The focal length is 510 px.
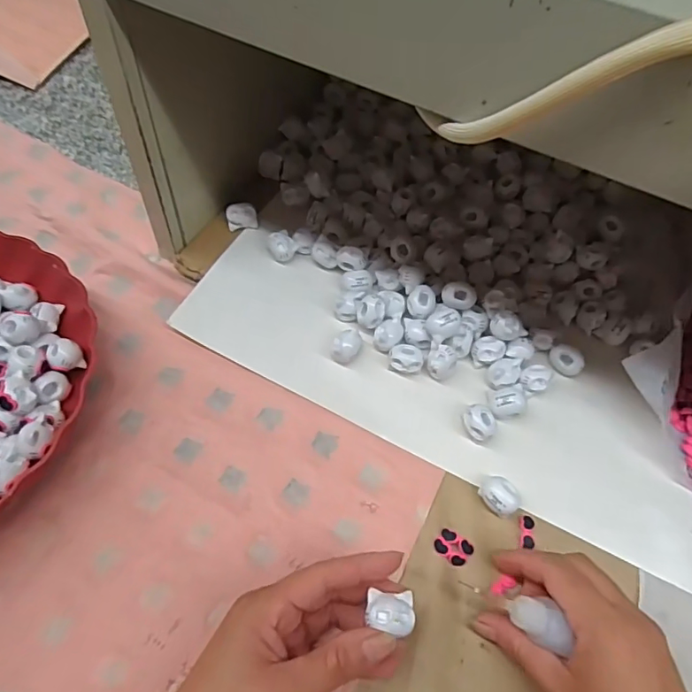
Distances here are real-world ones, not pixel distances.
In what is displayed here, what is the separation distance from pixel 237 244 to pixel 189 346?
0.100 m

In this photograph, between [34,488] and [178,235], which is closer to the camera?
[34,488]

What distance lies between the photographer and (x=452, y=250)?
0.420 meters

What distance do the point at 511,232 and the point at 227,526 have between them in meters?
0.332

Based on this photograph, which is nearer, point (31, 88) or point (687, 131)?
point (687, 131)

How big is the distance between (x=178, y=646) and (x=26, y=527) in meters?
0.121

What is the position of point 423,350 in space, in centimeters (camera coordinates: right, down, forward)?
(5.8, 0.4, 38.3)

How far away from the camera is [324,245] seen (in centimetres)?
41.9

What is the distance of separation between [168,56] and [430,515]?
340 millimetres

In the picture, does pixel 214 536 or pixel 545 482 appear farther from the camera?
pixel 545 482

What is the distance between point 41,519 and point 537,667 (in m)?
0.305

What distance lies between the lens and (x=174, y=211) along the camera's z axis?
1.298ft

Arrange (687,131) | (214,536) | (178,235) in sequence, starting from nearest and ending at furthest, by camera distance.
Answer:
(687,131) → (214,536) → (178,235)

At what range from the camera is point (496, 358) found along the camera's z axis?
384 millimetres

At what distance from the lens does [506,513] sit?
339 millimetres

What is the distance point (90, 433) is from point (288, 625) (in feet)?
0.636

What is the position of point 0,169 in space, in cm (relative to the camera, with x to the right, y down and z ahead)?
(-31.9, -16.3, 47.3)

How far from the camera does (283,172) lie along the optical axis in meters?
0.481

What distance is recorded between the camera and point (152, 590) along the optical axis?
30.8 cm

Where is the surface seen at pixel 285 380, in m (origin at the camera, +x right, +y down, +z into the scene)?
(-0.046, 0.026, 0.387)

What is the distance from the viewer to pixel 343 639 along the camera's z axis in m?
0.258

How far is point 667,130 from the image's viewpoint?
0.190m

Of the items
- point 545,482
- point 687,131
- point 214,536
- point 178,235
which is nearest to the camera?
point 687,131
